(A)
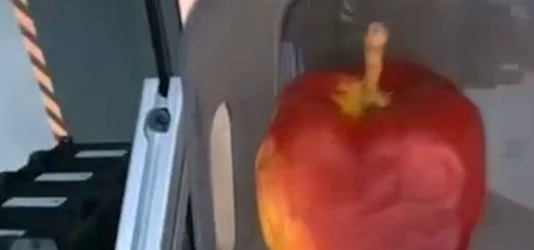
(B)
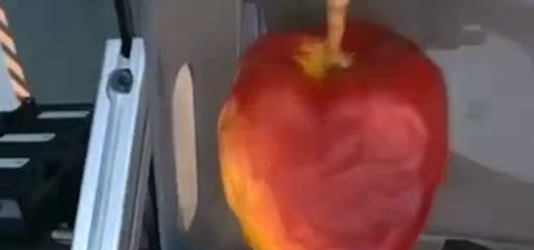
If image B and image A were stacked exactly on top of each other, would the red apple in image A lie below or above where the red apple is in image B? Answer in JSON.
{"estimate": "below"}
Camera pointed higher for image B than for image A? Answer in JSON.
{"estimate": "no"}
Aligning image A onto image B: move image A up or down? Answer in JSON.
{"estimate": "up"}
